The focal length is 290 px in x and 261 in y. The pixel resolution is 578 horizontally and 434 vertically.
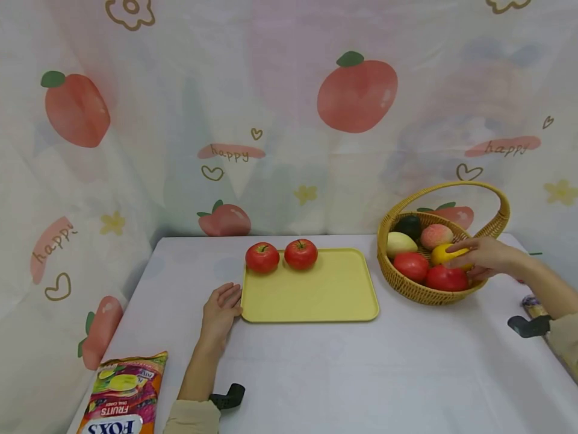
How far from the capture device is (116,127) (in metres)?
0.632

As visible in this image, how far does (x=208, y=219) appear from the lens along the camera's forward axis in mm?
818

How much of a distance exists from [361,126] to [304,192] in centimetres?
21.0

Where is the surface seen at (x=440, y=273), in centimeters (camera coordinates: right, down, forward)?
(32.0, 13.2, 63.0)

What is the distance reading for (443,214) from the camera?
782 mm

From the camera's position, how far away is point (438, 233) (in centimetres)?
73.9

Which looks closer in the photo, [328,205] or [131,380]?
[131,380]

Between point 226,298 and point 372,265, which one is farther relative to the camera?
point 372,265

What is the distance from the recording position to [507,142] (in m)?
0.629

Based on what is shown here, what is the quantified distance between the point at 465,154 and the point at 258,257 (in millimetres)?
532

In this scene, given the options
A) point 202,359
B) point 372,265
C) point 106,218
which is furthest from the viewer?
point 372,265

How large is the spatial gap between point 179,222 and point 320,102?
0.534 meters

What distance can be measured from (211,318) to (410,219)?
549 mm

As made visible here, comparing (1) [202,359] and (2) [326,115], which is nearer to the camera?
(1) [202,359]

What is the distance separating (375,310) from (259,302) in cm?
25.8

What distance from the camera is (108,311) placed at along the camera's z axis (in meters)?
0.603

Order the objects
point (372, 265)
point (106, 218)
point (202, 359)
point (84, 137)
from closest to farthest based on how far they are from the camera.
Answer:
point (202, 359), point (84, 137), point (106, 218), point (372, 265)

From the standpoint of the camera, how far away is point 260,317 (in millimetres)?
636

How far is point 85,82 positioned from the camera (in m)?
0.563

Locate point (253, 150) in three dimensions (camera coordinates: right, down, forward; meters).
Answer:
(-0.081, -0.165, 0.647)

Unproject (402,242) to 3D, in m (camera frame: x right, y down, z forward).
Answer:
(0.275, 0.069, 0.716)

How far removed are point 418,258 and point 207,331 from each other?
1.579ft

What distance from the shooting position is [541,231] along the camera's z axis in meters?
0.797
